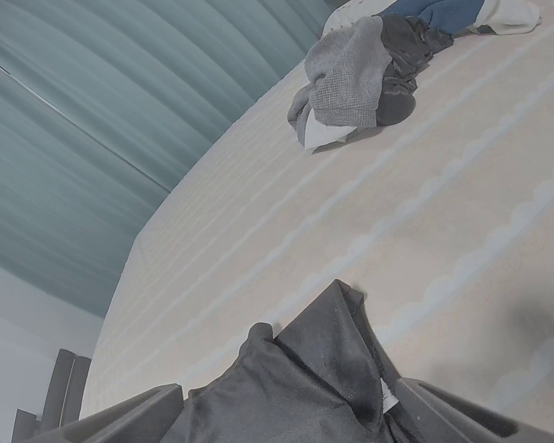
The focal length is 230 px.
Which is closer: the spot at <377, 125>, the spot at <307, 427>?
spot at <307, 427>

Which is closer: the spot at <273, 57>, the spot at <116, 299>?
spot at <116, 299>

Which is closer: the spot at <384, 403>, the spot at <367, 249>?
spot at <384, 403>

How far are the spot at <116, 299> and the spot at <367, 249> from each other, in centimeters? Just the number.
106

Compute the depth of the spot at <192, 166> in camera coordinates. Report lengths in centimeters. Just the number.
148

